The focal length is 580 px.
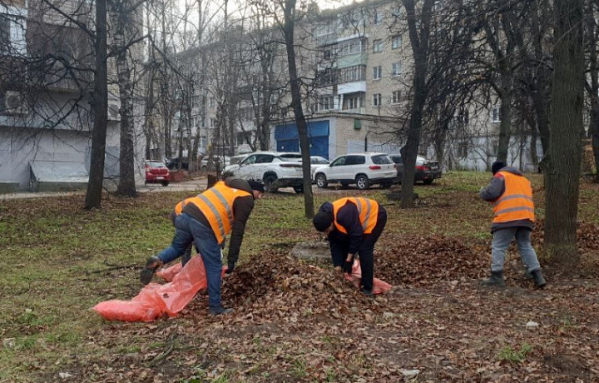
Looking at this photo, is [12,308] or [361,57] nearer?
[12,308]

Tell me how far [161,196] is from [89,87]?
13.9 ft

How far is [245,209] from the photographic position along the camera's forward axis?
5.81 metres

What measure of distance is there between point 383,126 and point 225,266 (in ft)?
104

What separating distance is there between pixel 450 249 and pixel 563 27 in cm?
350

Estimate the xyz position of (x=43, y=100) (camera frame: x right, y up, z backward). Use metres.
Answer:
(-5.80, 2.07, -13.20)

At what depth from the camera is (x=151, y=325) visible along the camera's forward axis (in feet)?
17.6

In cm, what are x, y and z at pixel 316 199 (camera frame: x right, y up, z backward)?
(55, -26, -1894)

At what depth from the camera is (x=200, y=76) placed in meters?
29.3

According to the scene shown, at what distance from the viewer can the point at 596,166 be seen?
20891 mm

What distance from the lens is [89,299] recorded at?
22.4ft

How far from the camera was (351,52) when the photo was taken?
4944 centimetres

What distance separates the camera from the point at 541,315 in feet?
18.5

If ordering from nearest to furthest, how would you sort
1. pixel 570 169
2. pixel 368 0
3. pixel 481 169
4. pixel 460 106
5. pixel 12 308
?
1. pixel 12 308
2. pixel 570 169
3. pixel 460 106
4. pixel 368 0
5. pixel 481 169

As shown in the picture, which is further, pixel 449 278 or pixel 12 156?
pixel 12 156

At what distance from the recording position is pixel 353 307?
571 cm

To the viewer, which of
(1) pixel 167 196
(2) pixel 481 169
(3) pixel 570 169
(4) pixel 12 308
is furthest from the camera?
(2) pixel 481 169

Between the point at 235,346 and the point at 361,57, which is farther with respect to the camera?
the point at 361,57

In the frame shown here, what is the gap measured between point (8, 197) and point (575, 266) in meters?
16.2

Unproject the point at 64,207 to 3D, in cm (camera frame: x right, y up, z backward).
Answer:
(-589, -41, -1459)

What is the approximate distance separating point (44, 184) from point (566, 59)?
19094 millimetres

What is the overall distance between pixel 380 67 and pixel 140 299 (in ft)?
147

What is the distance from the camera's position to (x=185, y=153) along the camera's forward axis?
2274 inches
